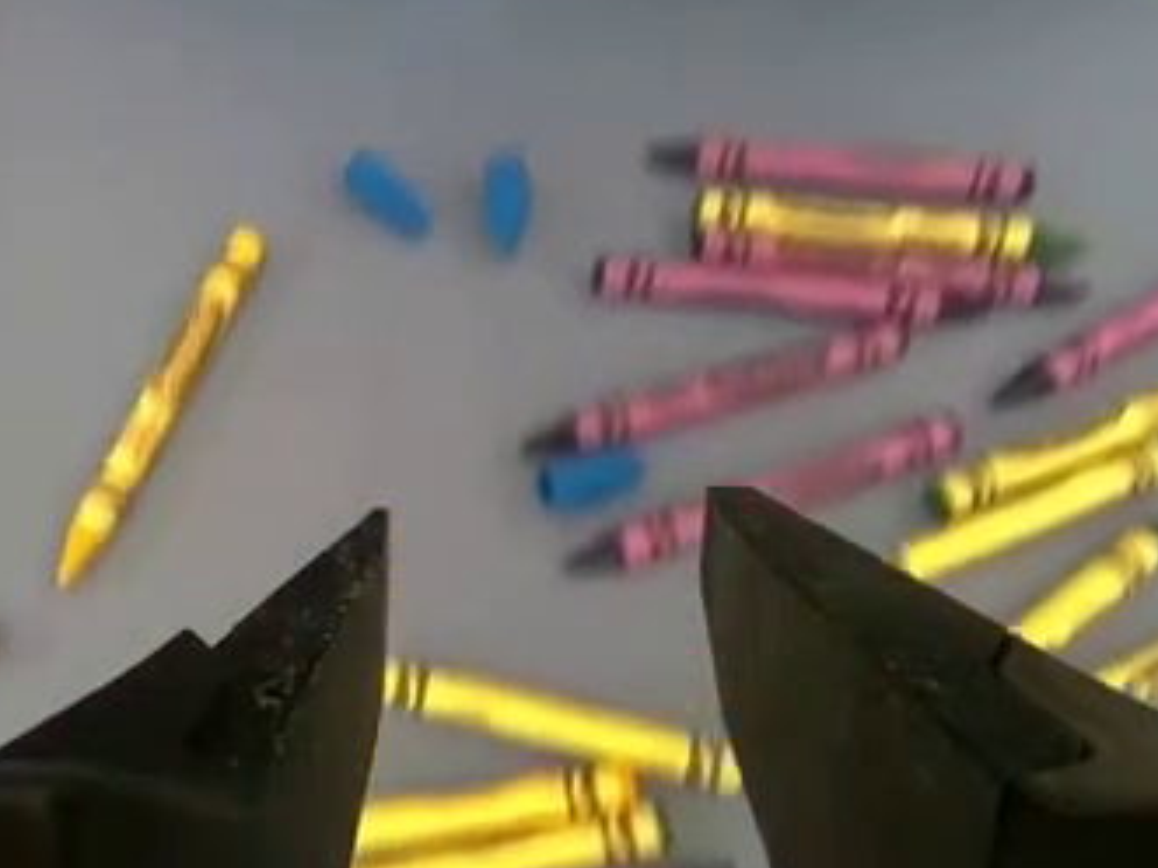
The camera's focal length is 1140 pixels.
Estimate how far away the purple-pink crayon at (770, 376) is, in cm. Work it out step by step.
Physical size ≈ 9.1 cm
Endpoints: (524, 447), (908, 337)
Size in the image = sqrt((908 - 524)^2 + (447 - 337)^2) = 399 px
Depth = focal length * physical size / size in the image = 1140 * 9.1 / 399 = 26.0 cm
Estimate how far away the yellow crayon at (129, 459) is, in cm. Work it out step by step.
Physical size ≈ 9.3 cm
Endpoints: (60, 585), (254, 233)
Size in the image = sqrt((254 - 60)^2 + (585 - 233)^2) = 402 px
Depth = focal length * physical size / size in the image = 1140 * 9.3 / 402 = 26.4 cm
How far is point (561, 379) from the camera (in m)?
0.264
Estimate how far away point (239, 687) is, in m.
0.066
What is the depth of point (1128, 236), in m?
0.271
